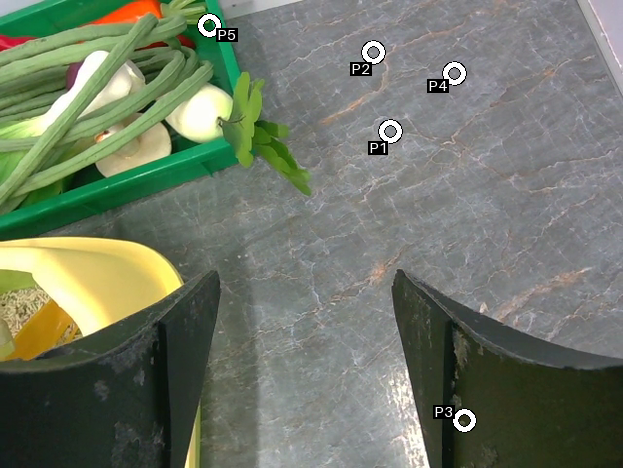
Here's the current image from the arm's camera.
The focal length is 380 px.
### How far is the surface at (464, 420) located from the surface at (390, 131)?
34.2 cm

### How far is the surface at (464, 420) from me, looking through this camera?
8.6 cm

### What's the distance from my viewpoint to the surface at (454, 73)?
39.9 cm

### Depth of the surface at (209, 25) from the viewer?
43.8 cm

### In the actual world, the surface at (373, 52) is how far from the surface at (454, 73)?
8.9 cm

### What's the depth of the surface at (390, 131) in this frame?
39.1 cm

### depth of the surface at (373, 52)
41.8 cm

